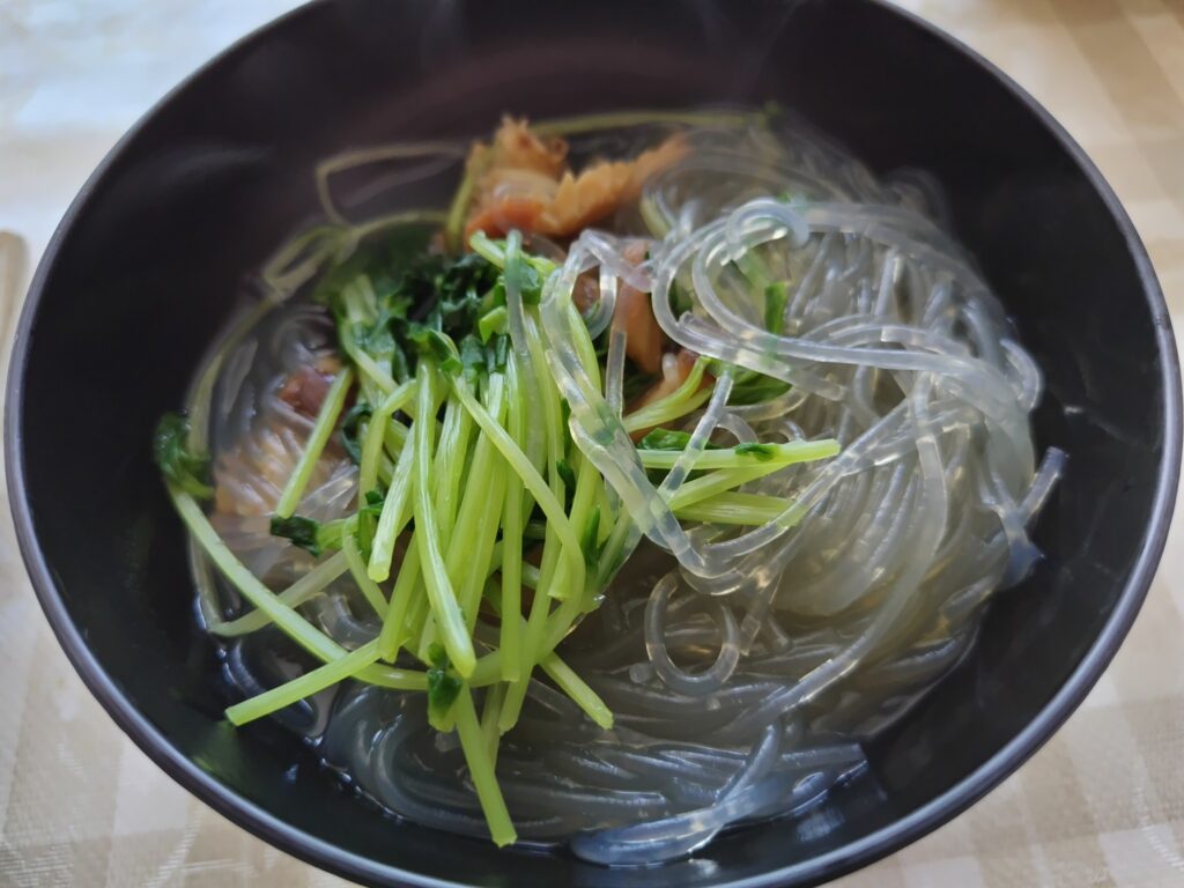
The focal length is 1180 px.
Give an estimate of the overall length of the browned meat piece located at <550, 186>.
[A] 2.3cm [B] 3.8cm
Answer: [B]
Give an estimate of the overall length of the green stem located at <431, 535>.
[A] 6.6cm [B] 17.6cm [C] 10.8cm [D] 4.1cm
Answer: [D]
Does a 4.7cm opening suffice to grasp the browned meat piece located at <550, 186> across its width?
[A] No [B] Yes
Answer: [B]
